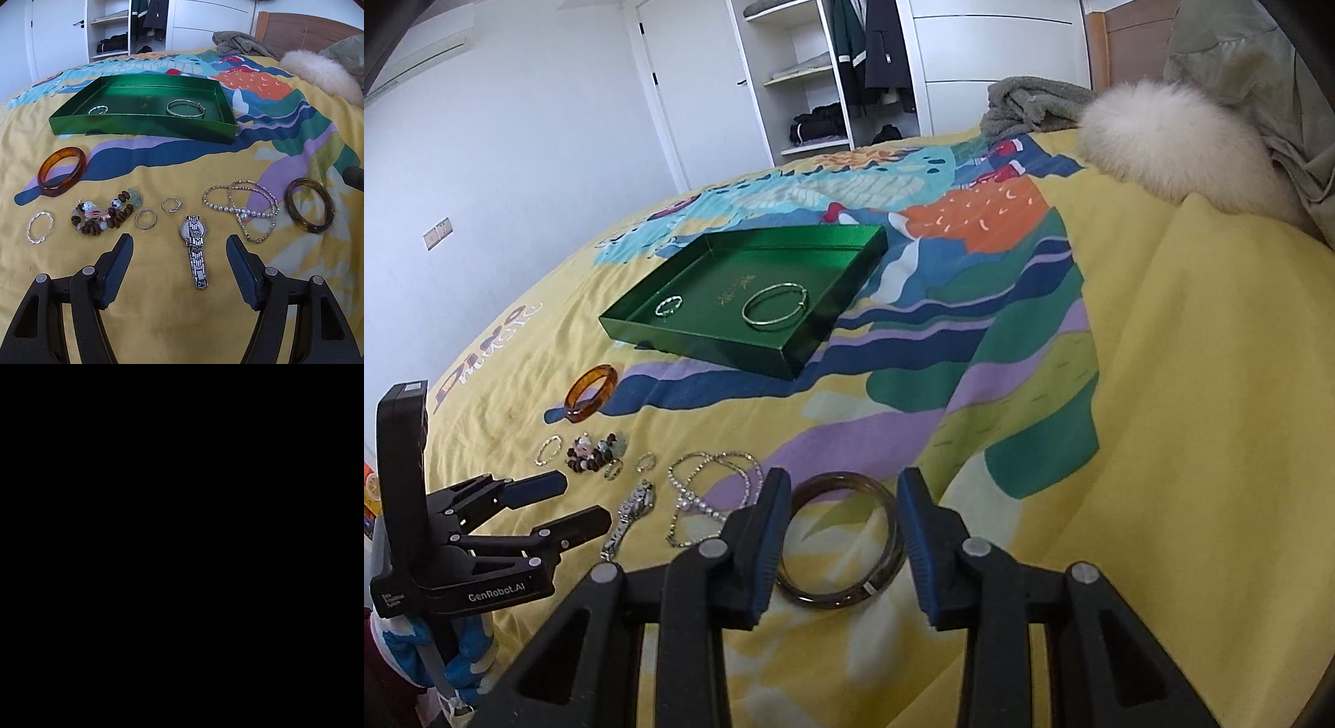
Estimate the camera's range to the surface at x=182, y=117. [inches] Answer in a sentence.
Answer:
Its depth is about 8.5 inches.
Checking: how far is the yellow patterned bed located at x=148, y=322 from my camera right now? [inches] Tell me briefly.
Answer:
Depth: 3.8 inches.
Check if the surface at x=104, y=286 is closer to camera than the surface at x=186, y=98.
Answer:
yes
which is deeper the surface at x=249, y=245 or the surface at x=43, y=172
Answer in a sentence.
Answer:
The surface at x=43, y=172 is further.
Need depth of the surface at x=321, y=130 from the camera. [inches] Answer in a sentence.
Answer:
I'd estimate 9.0 inches.
